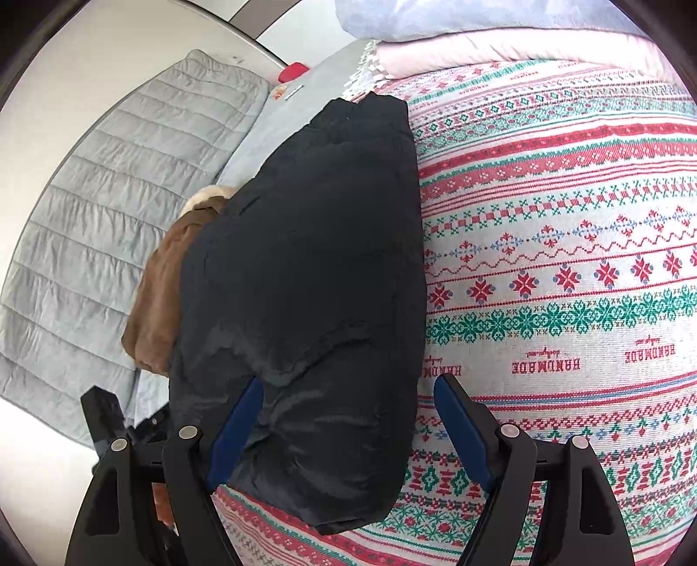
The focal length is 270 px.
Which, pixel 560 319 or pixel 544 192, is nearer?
pixel 560 319

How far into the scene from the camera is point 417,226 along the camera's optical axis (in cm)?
15.2

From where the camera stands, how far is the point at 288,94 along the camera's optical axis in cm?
85.9

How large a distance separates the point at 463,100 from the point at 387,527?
40.9cm

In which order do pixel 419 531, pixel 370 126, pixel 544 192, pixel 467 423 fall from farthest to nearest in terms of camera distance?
pixel 370 126, pixel 544 192, pixel 419 531, pixel 467 423

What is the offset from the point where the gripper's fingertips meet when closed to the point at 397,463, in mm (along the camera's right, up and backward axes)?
(21, -38, 17)

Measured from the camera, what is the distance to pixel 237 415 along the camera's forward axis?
8.3 cm

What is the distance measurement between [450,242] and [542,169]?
101mm

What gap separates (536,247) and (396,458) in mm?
150

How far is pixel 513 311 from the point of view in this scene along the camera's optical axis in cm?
14.1

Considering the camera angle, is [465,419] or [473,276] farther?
[473,276]

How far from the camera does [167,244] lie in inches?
19.03

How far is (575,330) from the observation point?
0.368ft

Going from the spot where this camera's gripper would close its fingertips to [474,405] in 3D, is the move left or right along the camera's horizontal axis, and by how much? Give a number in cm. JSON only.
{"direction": "right", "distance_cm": 4.2}

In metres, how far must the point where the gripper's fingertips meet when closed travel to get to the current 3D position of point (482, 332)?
0.084

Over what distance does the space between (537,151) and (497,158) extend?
3.8cm

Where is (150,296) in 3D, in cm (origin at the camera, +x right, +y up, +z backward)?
(-45.8, 2.4, -49.3)

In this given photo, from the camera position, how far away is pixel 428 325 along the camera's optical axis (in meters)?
0.177

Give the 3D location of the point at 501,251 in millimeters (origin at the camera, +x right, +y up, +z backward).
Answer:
(100, 37, -158)

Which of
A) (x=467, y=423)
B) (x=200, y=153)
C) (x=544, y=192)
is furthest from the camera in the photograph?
(x=200, y=153)

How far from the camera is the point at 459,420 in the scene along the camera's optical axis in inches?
3.27

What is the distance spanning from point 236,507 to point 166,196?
0.867 m

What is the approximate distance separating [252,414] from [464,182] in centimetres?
21.9

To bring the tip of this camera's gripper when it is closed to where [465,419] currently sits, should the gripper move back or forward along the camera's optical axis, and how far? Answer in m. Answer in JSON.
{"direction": "back", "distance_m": 0.050}

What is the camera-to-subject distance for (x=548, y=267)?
0.132m

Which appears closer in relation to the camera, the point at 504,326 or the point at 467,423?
the point at 467,423

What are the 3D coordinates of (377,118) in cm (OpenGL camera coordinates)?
(2.3, 16.1, -18.9)
